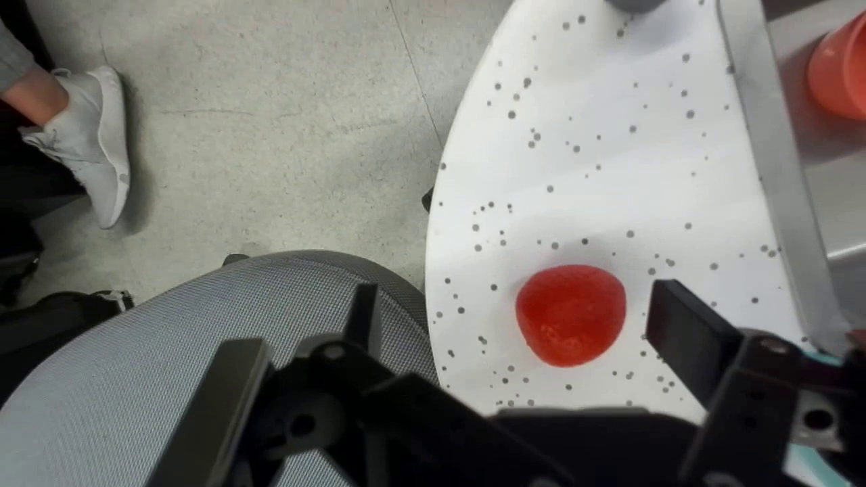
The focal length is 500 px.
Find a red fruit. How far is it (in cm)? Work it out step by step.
Pixel: (570, 306)
Edge pixels: (517, 315), (624, 315)
Span in the image = 624 - 517 = 107 px
Real span ≈ 4.4 cm
Distance from the camera = focal length × real span / span in the image = 500 × 4.4 / 107 = 20.6 cm
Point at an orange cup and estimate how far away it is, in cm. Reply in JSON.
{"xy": [837, 65], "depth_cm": 21.9}
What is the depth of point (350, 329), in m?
0.125
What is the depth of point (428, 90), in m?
0.756
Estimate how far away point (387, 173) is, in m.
0.794
